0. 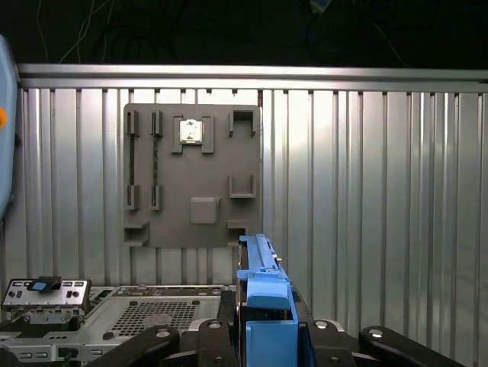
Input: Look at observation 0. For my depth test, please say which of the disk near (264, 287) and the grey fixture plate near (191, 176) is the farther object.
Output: The grey fixture plate
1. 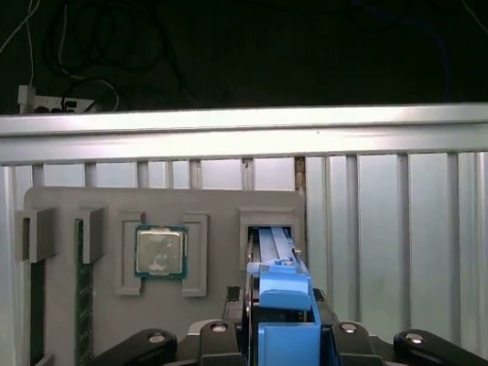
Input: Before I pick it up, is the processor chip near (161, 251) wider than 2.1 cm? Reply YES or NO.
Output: YES
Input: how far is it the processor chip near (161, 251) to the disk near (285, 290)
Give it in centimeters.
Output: 14.9 cm
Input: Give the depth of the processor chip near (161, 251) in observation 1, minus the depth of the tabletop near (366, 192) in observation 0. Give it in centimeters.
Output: -22.8 cm
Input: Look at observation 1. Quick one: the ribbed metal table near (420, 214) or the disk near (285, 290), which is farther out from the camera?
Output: The ribbed metal table
